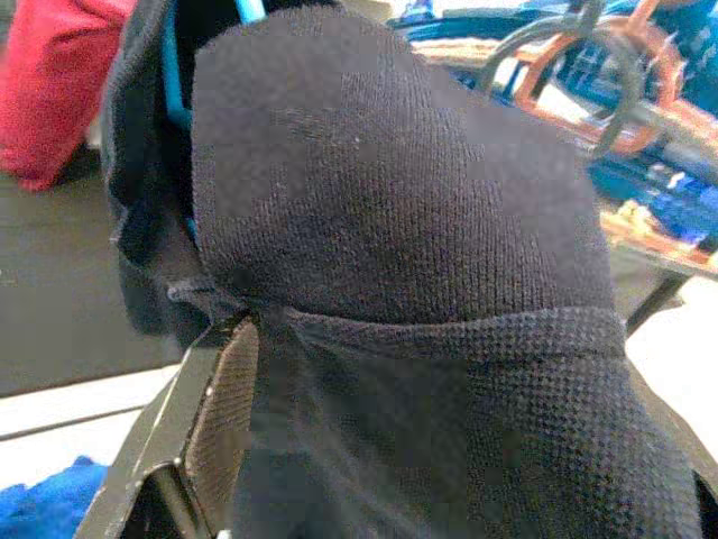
is the camera less than 2 inches away from the spot at pixel (337,385)
Answer: no
Judging from the image, how far is the spot at pixel (221,466) from the spot at pixel (481,208)? Report lengths in inches.
Answer: 2.4
How far back from the lens is the spot at pixel (569,230)? Report lengths in inches.
Answer: 2.7
Could you estimate how far the spot at pixel (221,466) is from the camera? Report lengths in inches.
Answer: 3.0
The spot at pixel (297,408) nearer to the lens than the spot at pixel (481,208)?
Answer: no
How far back from the lens is the spot at pixel (321,99)? Report lengths in inches.
Answer: 3.0
